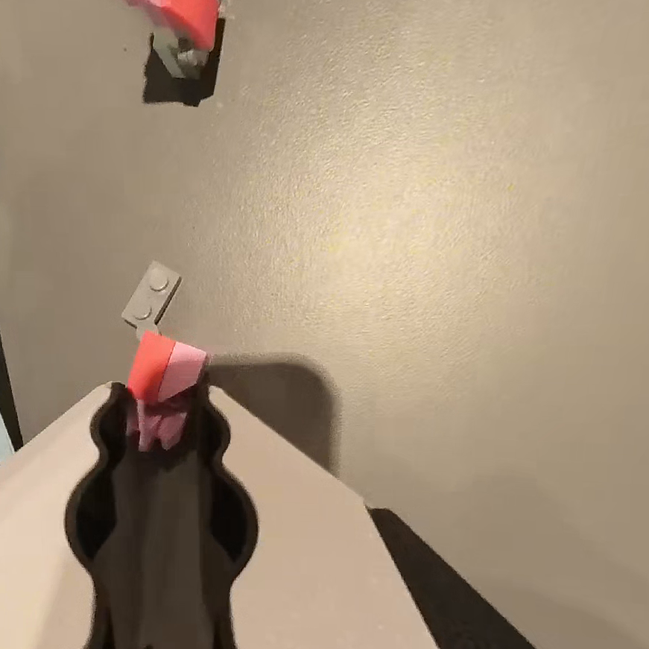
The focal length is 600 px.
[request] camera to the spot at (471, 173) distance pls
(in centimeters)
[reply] 15.5cm
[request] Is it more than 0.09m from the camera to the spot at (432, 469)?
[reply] Yes
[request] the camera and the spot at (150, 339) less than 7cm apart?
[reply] No
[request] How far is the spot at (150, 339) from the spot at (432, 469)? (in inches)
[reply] 3.0in
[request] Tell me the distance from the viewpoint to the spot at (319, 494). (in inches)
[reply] 3.9in
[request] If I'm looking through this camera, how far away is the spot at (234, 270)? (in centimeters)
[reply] 15.2cm
